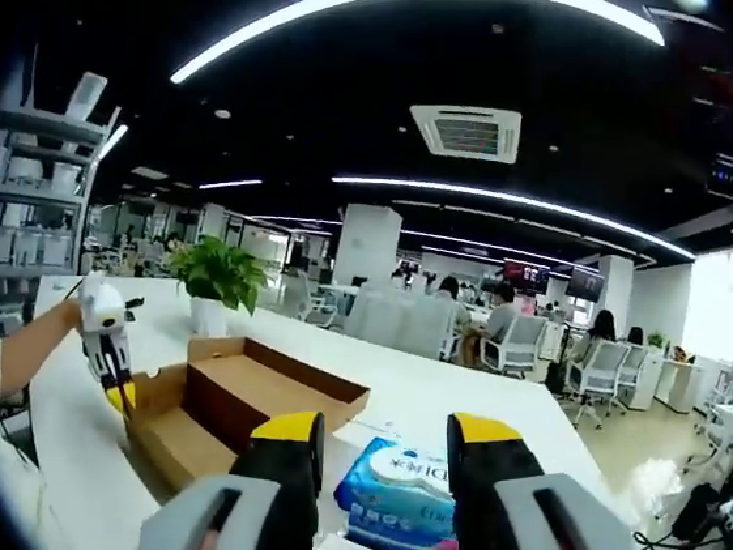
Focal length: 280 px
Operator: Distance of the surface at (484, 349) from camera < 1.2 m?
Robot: Nope
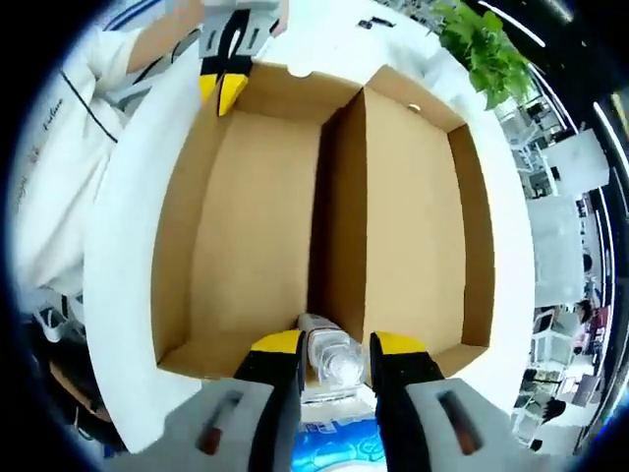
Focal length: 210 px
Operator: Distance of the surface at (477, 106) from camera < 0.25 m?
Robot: Nope
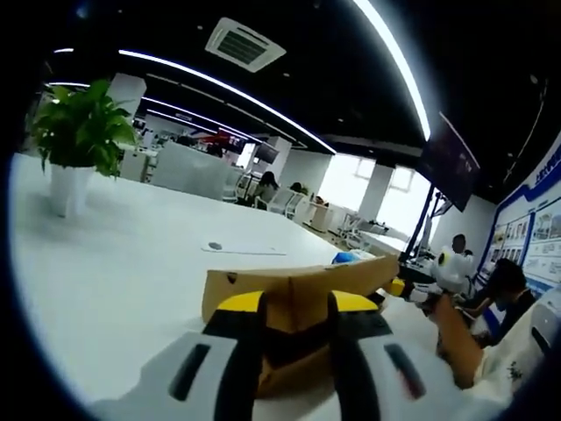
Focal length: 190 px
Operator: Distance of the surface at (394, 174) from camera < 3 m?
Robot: Nope
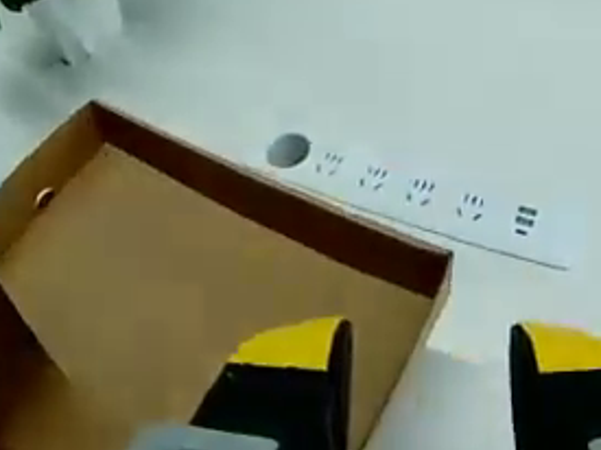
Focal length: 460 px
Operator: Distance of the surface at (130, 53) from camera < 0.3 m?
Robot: Nope
